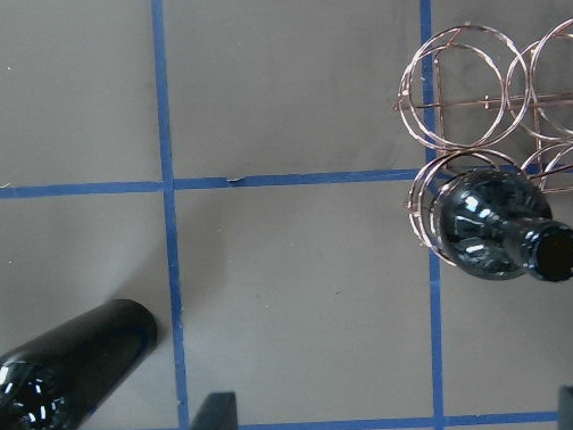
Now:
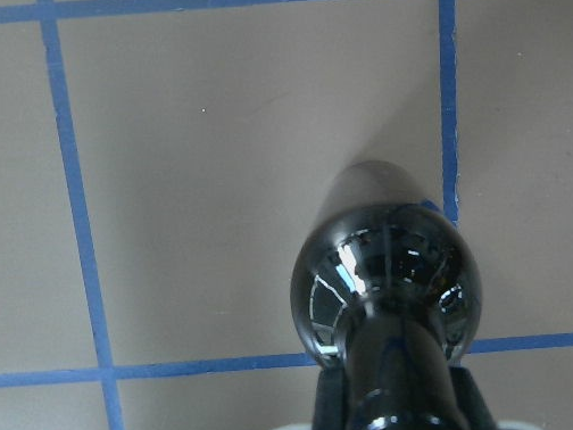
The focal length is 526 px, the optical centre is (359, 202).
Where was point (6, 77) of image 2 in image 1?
out of view
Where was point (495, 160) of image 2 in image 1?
[206, 300]
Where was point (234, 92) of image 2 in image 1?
[30, 251]
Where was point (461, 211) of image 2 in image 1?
[185, 334]
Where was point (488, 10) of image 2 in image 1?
[196, 203]
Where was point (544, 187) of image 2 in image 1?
[241, 319]
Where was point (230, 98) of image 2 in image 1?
[27, 255]
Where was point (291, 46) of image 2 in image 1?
[68, 222]
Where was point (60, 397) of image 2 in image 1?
out of view
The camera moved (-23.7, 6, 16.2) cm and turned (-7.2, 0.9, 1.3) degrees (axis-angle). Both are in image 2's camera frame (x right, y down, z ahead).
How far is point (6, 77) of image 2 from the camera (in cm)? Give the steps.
Match in image 1: out of view, so can't triangulate
Estimated depth ≈ 32.2 cm
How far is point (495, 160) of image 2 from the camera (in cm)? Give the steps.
Match in image 1: (206, 300)
Lens distortion: small
With the camera's turn undone = (206, 300) rotated by (7.2, -0.9, -1.3) degrees = (201, 237)
Disparity in x = 201 − 495 = -294 px
Pixels from centre = 201 − 359 = -158 px
Depth = (focal length × move right − pixels from centre × move ahead) ÷ disparity = (526 × (-23.7) − (-158) × 16.2) ÷ (-294) = (-12466.2 − (-2559.6)) ÷ (-294) = -9906.6 ÷ (-294) = 33.7 cm
